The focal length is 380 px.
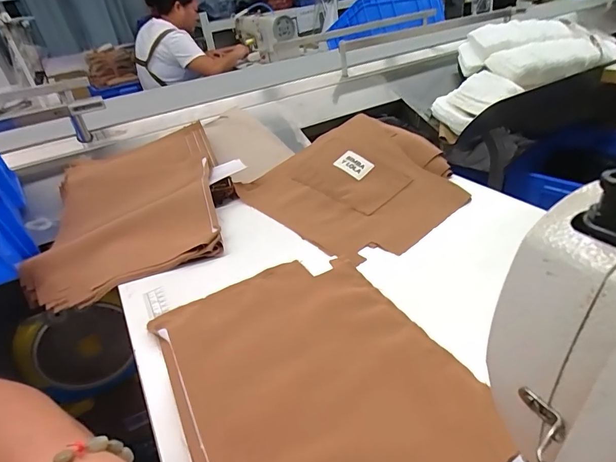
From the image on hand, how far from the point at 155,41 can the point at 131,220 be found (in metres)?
1.44

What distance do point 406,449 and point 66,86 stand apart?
1262mm

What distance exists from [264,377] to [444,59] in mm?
1228

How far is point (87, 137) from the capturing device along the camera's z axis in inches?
33.98

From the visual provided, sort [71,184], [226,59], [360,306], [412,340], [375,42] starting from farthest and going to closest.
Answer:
[226,59], [375,42], [71,184], [360,306], [412,340]

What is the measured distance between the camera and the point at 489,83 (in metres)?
1.00

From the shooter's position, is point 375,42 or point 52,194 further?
point 375,42

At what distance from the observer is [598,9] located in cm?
157.7

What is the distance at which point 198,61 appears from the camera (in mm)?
1806

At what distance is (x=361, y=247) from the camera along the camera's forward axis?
19.73 inches

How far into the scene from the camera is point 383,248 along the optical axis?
488 millimetres

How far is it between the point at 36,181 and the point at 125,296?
47.7cm

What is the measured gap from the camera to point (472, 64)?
107.9 cm

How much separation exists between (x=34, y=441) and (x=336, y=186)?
463 millimetres

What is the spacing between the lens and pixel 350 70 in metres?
1.14

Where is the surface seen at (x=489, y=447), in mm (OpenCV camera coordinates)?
(131, 156, 267)

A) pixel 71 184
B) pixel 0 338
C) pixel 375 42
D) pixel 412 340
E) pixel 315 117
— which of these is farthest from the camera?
pixel 375 42

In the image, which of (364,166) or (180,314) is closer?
(180,314)

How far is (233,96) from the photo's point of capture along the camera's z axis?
102.7 centimetres

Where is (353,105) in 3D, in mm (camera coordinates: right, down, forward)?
(131, -355, 1072)

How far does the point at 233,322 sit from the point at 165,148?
56.7 centimetres

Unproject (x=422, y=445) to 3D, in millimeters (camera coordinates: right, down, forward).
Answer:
(87, 162, 281)

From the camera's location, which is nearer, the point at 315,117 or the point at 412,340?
the point at 412,340
